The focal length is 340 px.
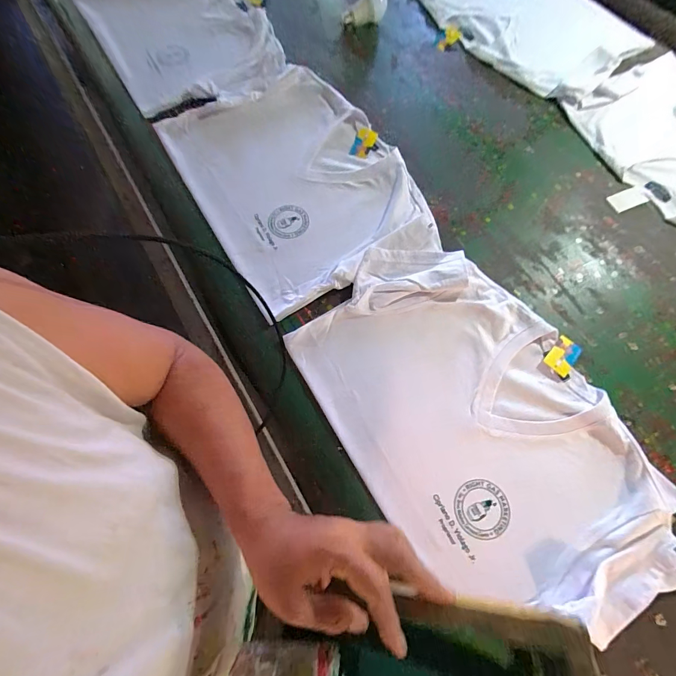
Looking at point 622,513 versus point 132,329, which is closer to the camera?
point 132,329

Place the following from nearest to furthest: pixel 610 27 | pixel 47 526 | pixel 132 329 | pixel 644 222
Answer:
pixel 47 526 → pixel 132 329 → pixel 644 222 → pixel 610 27

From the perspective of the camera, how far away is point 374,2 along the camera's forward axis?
2.576 feet

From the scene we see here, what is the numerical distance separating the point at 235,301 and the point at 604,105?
0.846 m

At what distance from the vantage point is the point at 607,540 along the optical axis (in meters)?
0.429

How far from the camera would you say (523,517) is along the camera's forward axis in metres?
0.448

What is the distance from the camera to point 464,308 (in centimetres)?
55.3

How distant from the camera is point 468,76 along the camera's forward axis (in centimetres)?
76.5

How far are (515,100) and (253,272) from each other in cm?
67.2

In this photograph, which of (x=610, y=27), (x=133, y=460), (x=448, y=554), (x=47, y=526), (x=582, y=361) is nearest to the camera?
(x=47, y=526)

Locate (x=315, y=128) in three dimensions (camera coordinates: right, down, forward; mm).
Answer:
(-45, -417, 710)

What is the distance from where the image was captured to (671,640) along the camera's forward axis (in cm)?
39.4

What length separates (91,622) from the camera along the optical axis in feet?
0.731

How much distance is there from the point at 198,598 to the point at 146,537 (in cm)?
9.1

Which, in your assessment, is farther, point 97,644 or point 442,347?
point 442,347

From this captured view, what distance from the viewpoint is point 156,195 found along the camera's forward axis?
701 millimetres

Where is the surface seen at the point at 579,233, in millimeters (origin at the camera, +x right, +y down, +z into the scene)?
(433, -185, 617)

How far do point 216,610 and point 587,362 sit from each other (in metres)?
0.589

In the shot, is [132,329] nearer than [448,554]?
Yes

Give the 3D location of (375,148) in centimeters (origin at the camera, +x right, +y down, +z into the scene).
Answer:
(7.4, -36.8, 68.9)

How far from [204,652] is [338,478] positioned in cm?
23.7

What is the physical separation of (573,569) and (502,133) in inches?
30.05

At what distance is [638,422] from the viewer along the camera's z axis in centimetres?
49.3
